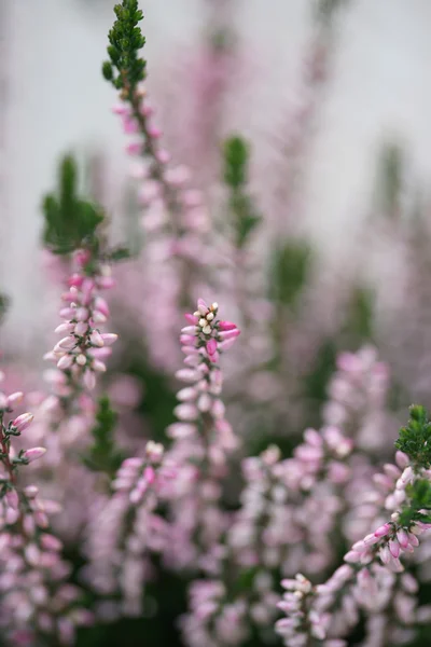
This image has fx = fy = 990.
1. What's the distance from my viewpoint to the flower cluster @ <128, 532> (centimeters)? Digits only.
20
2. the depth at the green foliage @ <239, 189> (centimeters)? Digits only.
22
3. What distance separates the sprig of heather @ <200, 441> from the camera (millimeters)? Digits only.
195
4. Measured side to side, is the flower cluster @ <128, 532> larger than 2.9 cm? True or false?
False
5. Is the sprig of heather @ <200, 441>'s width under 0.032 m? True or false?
True
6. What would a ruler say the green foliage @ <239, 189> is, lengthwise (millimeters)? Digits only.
24
